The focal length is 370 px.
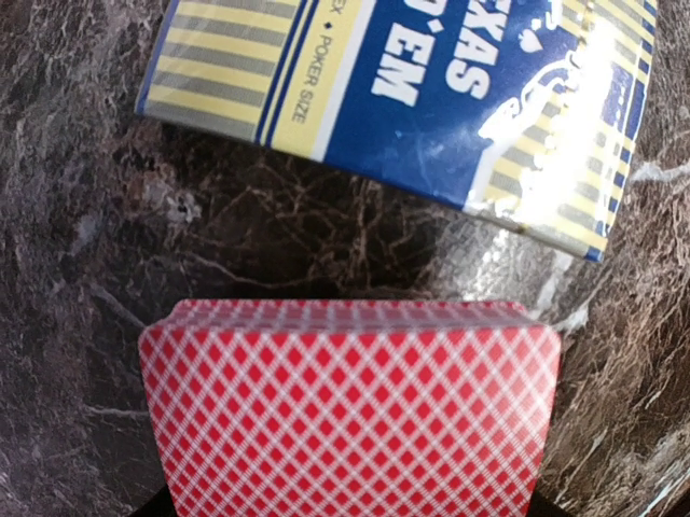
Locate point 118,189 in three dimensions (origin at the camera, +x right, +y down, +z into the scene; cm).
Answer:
(-5.1, -1.7, 7.5)

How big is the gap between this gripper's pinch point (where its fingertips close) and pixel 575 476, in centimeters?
9.0

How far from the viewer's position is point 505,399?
0.164 ft

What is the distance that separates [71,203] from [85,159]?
0.012 metres

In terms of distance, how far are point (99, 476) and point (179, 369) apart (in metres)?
0.103

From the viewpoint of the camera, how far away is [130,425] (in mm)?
93

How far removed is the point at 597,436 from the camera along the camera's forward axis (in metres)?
0.095

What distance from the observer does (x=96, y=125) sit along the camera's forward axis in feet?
0.234

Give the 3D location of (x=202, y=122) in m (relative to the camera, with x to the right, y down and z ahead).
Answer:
(-0.021, -0.022, 0.053)

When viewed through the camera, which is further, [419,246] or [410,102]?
[419,246]

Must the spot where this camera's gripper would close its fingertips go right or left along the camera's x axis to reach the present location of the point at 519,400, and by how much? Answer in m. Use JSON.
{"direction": "right", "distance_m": 0.026}

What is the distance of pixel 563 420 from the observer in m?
0.092

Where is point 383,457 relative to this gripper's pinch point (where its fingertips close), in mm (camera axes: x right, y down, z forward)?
(5, -24, -41)

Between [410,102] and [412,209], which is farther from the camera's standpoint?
[412,209]

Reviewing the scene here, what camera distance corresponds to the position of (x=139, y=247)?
79mm

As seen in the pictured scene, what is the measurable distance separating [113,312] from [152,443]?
0.144 ft

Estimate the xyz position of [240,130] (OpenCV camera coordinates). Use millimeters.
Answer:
(-15, -20, 54)

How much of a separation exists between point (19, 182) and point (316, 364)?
9.5 cm

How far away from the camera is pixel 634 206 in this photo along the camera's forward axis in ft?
0.248

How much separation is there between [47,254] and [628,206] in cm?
15.6

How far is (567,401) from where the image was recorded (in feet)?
0.296

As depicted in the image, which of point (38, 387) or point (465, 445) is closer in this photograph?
point (465, 445)

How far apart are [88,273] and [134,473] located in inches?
2.84

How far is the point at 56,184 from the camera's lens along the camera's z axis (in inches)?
2.94

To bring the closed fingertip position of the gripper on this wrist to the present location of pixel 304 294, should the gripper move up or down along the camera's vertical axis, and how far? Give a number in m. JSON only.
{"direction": "up", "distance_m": 0.046}
